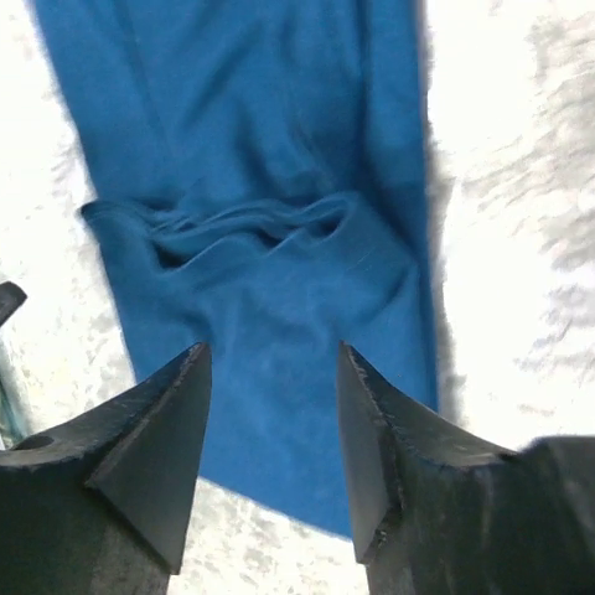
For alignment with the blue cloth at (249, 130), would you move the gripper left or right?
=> left
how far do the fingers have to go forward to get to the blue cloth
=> 12.2 cm
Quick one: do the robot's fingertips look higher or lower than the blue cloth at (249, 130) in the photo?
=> lower
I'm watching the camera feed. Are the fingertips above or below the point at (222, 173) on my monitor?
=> below
